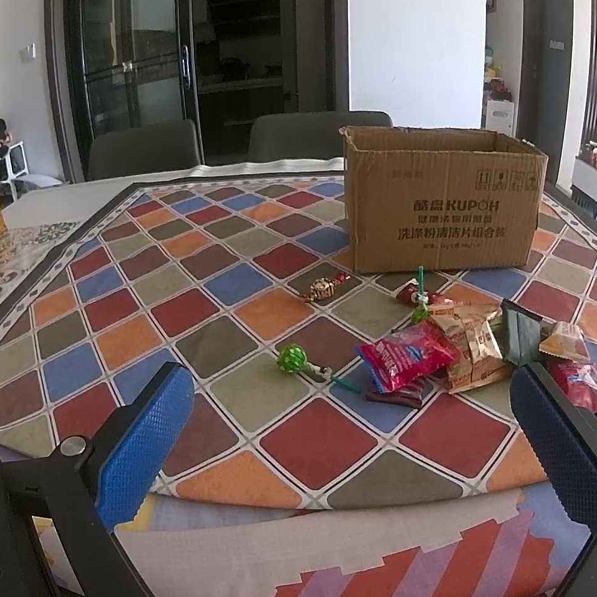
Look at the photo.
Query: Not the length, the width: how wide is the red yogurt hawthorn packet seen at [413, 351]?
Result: Around 1.7 inches.
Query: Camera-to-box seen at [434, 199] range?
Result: Around 16.3 inches.
